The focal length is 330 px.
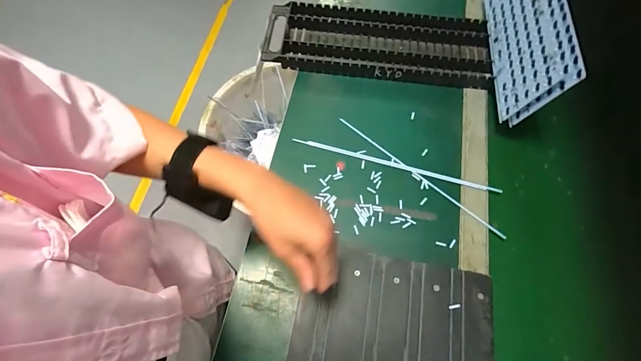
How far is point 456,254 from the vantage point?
0.478 m

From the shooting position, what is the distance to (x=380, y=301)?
0.436 m

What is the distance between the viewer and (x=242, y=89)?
3.111 ft

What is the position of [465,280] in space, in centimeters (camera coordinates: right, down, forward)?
(19.4, 13.3, 44.7)

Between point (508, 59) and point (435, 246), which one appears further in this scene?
point (508, 59)

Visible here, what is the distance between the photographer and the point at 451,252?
0.479 metres

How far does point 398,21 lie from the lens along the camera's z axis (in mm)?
636

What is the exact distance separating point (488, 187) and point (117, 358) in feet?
1.681

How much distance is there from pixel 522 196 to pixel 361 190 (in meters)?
0.261

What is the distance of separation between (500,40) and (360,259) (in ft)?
1.508

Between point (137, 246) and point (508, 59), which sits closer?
point (137, 246)

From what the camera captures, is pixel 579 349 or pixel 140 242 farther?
pixel 579 349

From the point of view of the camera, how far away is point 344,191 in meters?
0.514

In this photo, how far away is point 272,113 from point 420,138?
54.7 centimetres

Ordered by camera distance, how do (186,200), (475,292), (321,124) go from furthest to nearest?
1. (321,124)
2. (475,292)
3. (186,200)

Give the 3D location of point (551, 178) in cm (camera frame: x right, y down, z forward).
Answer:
(37.7, -0.3, 54.7)

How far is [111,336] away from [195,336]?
17.9 centimetres

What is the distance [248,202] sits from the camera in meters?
0.302

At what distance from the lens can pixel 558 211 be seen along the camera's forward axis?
0.523m

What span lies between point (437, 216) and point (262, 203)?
0.305 metres

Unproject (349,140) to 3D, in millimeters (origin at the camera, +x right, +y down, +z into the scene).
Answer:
(47, -66, 547)

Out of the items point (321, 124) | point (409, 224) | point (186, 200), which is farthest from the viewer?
point (321, 124)

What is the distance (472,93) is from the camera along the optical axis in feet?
1.960
